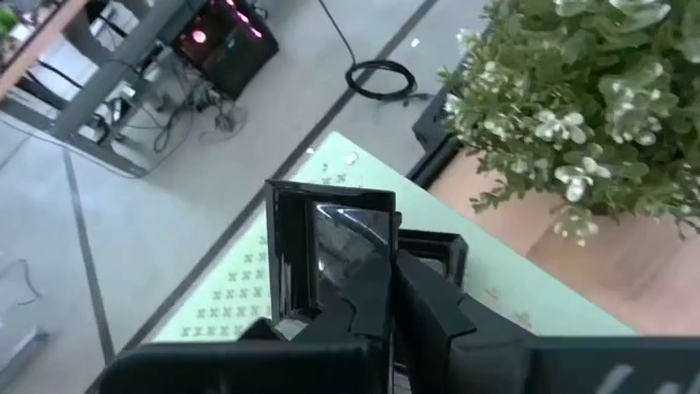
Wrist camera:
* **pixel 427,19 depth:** 1.67 metres
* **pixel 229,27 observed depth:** 2.01 metres
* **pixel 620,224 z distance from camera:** 0.27 metres
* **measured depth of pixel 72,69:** 2.38 metres
